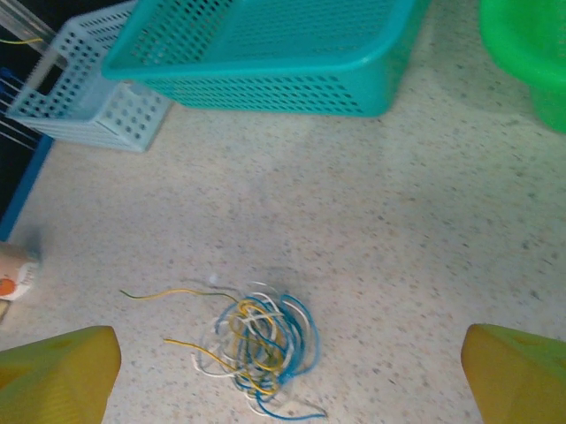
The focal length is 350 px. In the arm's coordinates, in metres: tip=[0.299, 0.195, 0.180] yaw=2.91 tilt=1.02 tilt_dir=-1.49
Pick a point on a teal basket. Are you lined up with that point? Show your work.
Teal basket: at (305, 56)
Spot straight below the gripper: (405, 375)
Error right in the image: about -0.015 m
Error up in the image: about 0.194 m
Image right, in the arm's axes = (cos(yaw), sin(yaw)) = (cos(2.91), sin(2.91)) = (-0.973, 0.230)
Image up, in the arm's axes = (-sin(yaw), cos(yaw)) = (-0.230, -0.973)
Move = error right * image right + error up * image up = -0.015 * (-0.973, 0.230) + 0.194 * (-0.230, -0.973) = (-0.030, -0.192) m
New position = tip + move = (0.299, 0.195) + (-0.030, -0.192) = (0.269, 0.003) m
Length of the move = sqrt((-0.030)^2 + (-0.192)^2) = 0.194 m
Lined up (within 0.02 m)? 0.194 >= 0.02, so no
